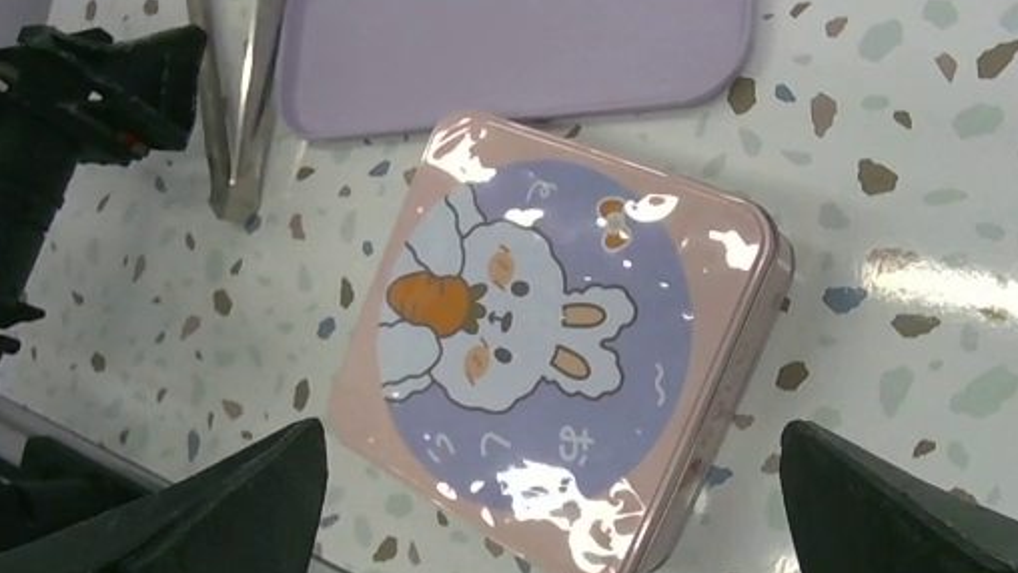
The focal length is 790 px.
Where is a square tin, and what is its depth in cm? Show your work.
Location: (572, 309)
Endpoints: (480, 527), (629, 162)
Size in pixels = √((629 − 480)² + (527 − 162)²) = 394 px
Real size ≈ 17.6 cm
Depth = focal length × real size / size in pixels = 790 × 17.6 / 394 = 35.3 cm
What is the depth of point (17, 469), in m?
0.613
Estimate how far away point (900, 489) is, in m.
0.106
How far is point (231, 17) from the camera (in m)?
0.557
